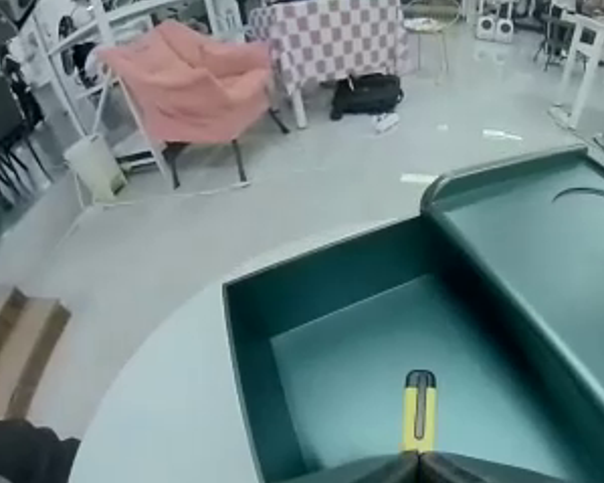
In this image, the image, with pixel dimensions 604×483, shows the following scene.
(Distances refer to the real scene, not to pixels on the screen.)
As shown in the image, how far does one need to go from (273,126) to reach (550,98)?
2710mm

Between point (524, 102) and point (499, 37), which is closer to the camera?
point (524, 102)

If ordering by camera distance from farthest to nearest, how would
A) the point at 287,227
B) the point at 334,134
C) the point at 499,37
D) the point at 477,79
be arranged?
the point at 499,37 > the point at 477,79 > the point at 334,134 > the point at 287,227

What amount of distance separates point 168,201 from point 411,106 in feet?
6.504

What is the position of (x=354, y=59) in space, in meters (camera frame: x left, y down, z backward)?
(-0.310, -1.390, -2.247)

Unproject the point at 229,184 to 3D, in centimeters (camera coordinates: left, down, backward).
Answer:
(46.7, -36.0, -208.6)

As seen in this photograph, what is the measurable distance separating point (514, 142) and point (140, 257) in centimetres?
250.1

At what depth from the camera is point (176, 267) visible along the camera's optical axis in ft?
5.377

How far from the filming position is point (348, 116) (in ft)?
8.150

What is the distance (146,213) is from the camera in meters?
2.143

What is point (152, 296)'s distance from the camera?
1.548 meters

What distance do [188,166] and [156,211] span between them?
1.619ft

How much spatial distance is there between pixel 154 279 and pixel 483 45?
5.560 metres

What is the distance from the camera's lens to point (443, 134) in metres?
2.024

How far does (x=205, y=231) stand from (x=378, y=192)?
96.8 centimetres

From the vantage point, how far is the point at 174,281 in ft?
5.155

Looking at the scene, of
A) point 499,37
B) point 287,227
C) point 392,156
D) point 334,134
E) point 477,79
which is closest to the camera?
point 287,227

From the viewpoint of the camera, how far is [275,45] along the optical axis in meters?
2.037

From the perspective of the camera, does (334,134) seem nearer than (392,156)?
No

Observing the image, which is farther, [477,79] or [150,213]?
[477,79]

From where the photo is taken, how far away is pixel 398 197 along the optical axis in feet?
5.230

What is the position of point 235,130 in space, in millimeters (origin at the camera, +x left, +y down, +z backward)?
(410, -652, -1909)

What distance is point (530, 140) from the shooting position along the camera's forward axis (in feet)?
5.962
